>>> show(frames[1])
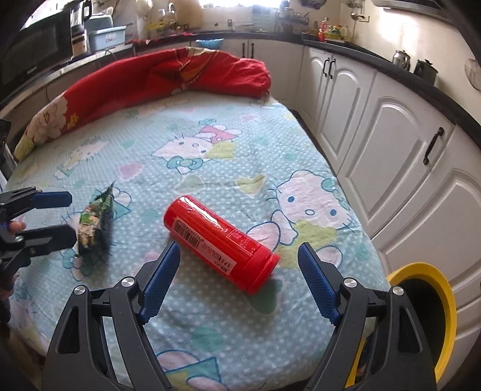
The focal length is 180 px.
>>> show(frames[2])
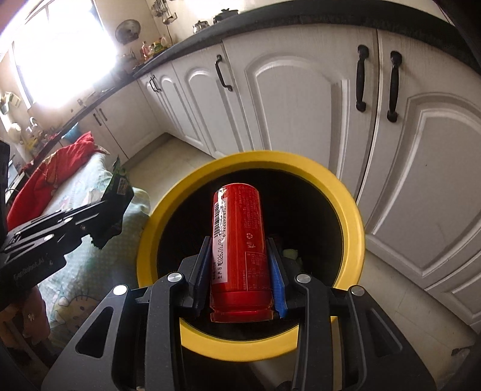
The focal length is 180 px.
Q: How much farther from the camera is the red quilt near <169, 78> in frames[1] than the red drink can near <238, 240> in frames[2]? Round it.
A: 24 cm
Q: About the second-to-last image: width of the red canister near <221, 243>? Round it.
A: 3 cm
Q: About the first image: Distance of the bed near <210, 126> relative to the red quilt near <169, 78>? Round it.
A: 23 cm
